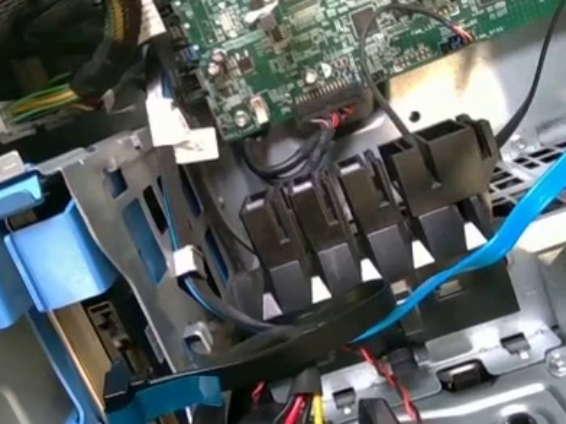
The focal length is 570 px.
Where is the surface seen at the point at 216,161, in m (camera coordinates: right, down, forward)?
(-0.036, -0.027, 0.306)

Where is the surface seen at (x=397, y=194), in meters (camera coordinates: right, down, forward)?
(0.046, -0.007, 0.231)

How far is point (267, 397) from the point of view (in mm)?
148

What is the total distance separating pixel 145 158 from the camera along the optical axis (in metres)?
0.232

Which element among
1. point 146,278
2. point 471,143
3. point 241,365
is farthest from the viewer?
point 471,143

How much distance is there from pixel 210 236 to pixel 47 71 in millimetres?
128

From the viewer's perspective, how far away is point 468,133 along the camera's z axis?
21.4 centimetres

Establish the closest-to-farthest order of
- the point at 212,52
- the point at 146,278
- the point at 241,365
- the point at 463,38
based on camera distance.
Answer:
the point at 241,365 < the point at 146,278 < the point at 463,38 < the point at 212,52

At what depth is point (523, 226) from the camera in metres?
0.179

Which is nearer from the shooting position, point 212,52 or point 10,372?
point 10,372

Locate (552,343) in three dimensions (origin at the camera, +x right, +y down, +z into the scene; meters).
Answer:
(0.101, 0.049, 0.220)

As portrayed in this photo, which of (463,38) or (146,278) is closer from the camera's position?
(146,278)

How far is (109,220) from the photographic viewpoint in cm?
17.5

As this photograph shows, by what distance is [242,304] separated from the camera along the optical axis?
228 mm

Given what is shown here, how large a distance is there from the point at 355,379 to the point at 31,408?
5.05 inches

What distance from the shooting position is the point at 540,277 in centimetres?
22.3

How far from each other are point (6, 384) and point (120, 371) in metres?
0.101

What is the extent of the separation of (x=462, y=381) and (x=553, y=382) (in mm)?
33

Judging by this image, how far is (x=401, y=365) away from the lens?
0.225 m

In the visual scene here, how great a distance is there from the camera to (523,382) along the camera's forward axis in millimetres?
209

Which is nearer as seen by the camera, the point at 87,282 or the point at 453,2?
the point at 87,282

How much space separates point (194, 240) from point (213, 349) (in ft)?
0.156

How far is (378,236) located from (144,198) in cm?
9.1
